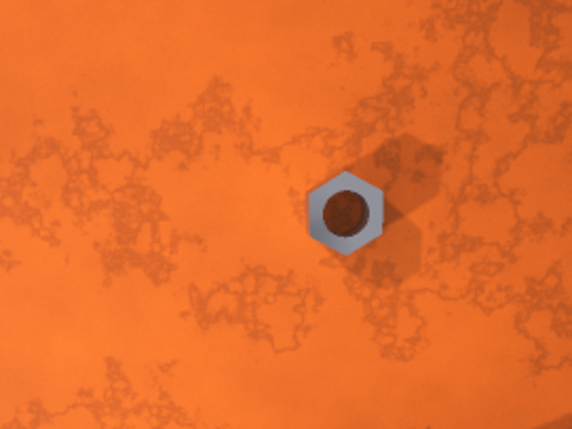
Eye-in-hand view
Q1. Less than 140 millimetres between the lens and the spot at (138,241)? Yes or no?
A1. No.

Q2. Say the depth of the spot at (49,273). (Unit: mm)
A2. 237 millimetres.

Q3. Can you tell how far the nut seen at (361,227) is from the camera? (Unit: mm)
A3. 235 millimetres.

